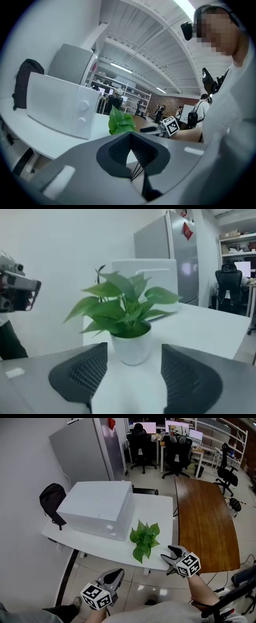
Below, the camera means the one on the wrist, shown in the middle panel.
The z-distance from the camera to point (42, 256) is 82 cm.
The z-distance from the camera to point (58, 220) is 75 cm.
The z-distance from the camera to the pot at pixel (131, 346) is 20 cm.
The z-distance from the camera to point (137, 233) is 96 cm.
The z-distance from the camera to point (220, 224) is 173 cm.
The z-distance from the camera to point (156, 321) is 42 cm.
